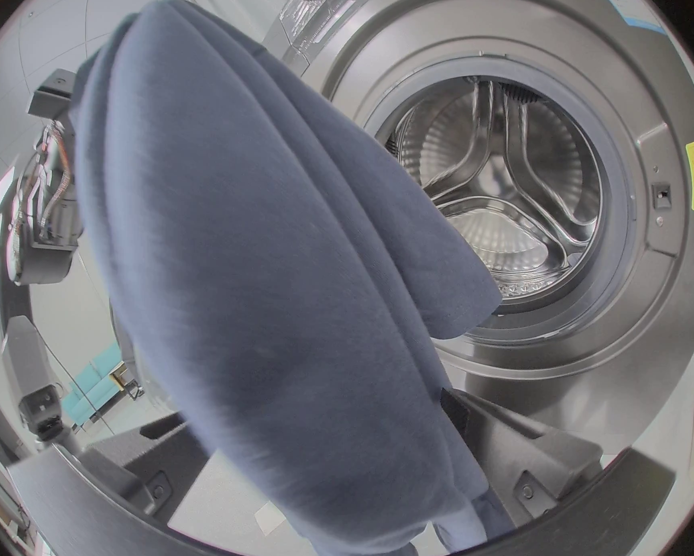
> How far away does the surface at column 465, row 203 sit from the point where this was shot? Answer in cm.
44.6 cm
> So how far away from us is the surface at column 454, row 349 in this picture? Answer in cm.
29.8 cm
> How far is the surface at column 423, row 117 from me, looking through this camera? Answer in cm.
39.6 cm
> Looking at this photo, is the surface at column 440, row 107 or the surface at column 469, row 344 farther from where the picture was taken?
the surface at column 440, row 107
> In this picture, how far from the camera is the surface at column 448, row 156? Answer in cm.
41.1 cm
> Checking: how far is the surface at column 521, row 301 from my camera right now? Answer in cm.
25.2 cm
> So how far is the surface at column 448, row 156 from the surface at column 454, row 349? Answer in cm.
40.7 cm
